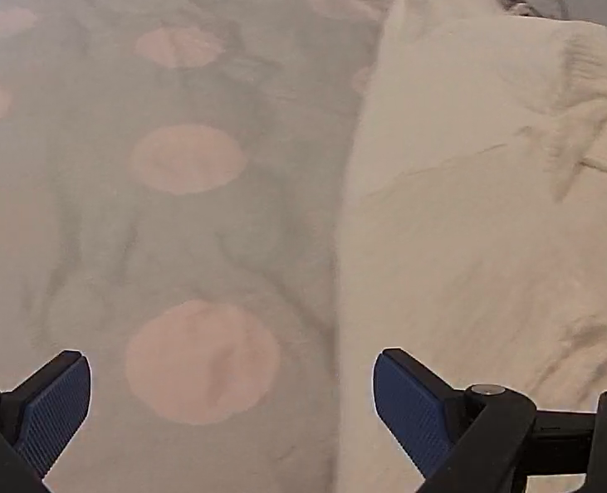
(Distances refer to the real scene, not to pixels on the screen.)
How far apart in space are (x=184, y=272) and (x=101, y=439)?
4.15 inches

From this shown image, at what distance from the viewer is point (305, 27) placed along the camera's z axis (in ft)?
1.758

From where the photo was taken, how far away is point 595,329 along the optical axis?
1.025 ft

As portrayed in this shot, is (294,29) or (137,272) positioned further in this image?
(294,29)

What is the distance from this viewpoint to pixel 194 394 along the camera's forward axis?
11.03 inches

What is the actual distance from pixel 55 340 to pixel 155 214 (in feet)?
0.330

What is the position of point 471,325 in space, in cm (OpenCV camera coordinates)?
(8.6, 4.1, 31.0)

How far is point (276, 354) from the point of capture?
0.300m

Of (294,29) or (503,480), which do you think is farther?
(294,29)

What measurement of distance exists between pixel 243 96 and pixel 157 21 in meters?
0.150

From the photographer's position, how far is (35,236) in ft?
1.105

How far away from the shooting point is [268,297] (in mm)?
323

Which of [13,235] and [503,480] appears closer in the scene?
[503,480]

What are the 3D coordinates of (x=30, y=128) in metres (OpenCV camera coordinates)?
(-0.192, -0.083, 0.405)

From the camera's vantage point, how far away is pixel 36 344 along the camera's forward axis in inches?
11.33

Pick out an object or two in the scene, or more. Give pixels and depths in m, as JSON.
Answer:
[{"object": "bed", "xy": [83, 9], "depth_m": 0.543}]

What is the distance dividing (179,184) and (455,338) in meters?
0.189

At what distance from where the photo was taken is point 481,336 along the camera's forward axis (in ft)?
1.006
